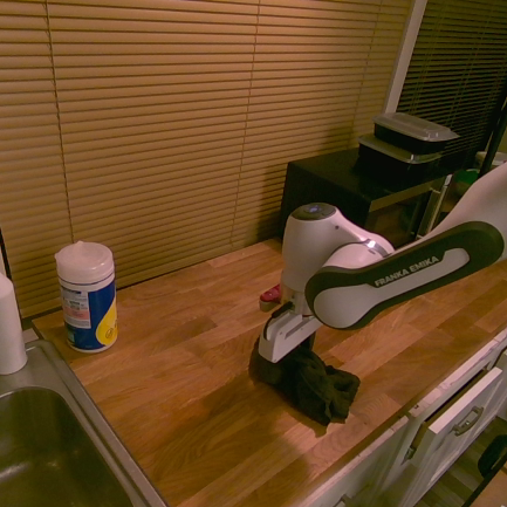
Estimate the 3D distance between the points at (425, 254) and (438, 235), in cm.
2.6
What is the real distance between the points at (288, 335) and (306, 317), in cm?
5.0
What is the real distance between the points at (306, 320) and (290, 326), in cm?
5.0
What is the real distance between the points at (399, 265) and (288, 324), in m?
0.249
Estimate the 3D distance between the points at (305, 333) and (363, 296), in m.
0.237
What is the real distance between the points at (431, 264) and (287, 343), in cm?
31.1
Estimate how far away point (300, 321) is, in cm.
81.6
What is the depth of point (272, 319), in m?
0.771
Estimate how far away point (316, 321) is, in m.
0.856
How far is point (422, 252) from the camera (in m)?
0.563
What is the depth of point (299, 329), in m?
0.820
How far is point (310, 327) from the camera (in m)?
0.849
